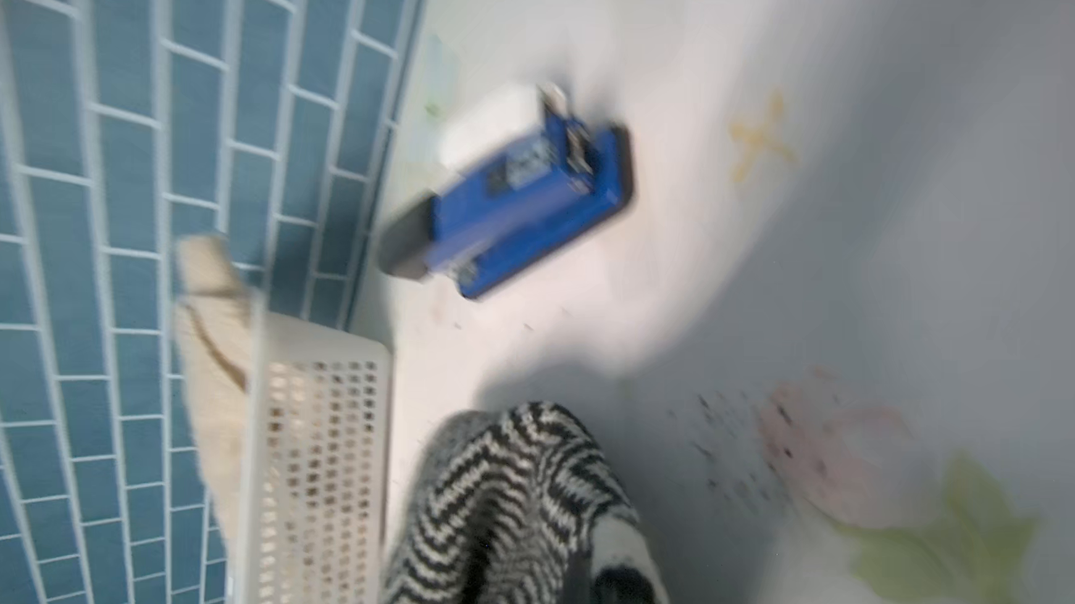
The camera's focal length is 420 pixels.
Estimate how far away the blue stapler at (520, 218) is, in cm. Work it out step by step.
Real span ≈ 5.0 cm
Edge pixels: (473, 165), (552, 253)
Span in pixels = sqrt((552 - 473)^2 + (253 - 165)^2) = 118 px
Distance = focal length * real span / span in pixels = 420 * 5.0 / 118 = 17.8 cm
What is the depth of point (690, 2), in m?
0.149
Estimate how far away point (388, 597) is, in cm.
17.1
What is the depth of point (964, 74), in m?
0.093
